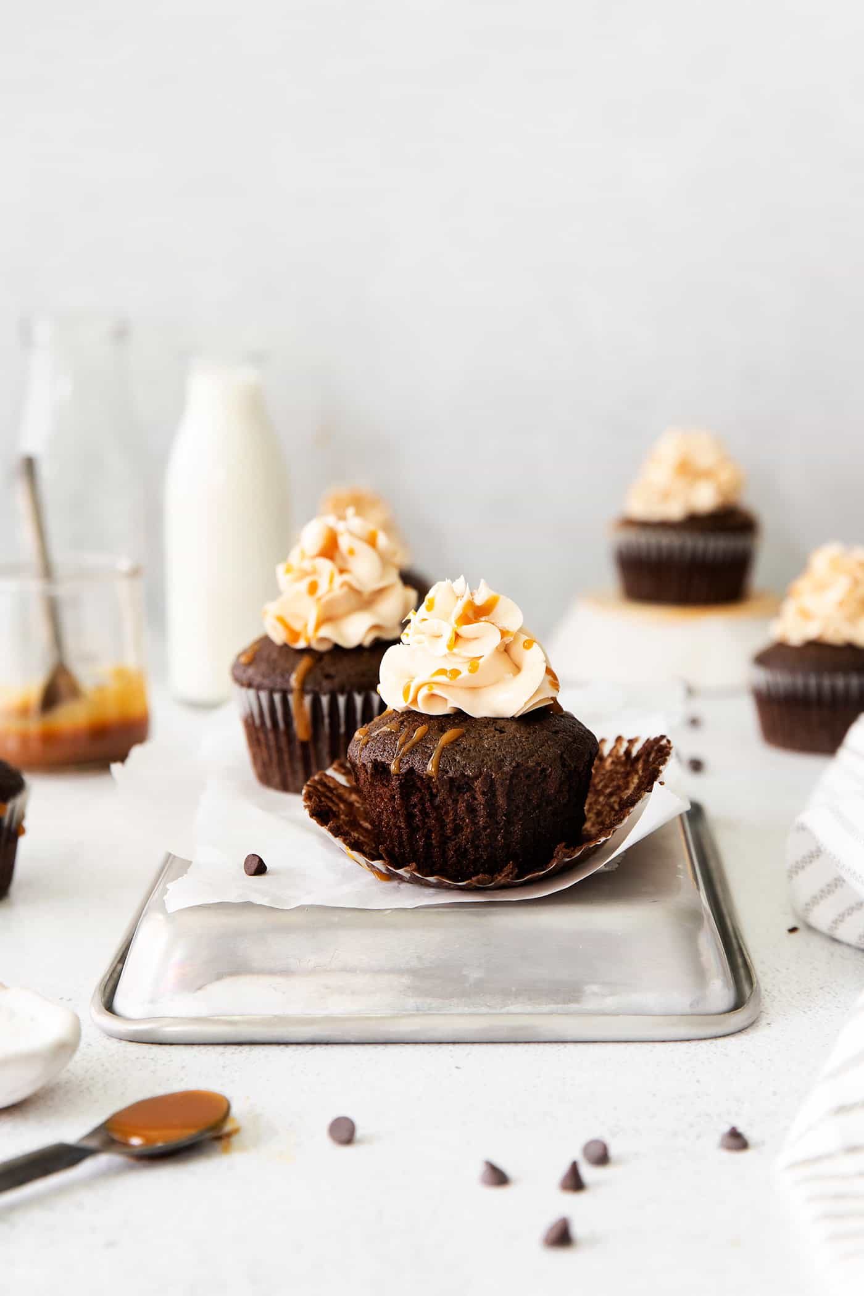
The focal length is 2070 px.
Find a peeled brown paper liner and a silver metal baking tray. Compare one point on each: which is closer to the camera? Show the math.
Peeled brown paper liner: at (601, 815), depth ≈ 60.4 cm
Silver metal baking tray: at (450, 962), depth ≈ 54.0 cm
Comparison: 54.0 < 60.4
Closer: silver metal baking tray
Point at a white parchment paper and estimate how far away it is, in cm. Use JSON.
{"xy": [286, 839], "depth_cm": 59.0}
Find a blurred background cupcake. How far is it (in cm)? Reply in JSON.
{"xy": [320, 648], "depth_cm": 67.7}
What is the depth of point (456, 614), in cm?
57.5
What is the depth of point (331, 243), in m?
1.035
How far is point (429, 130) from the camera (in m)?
1.019
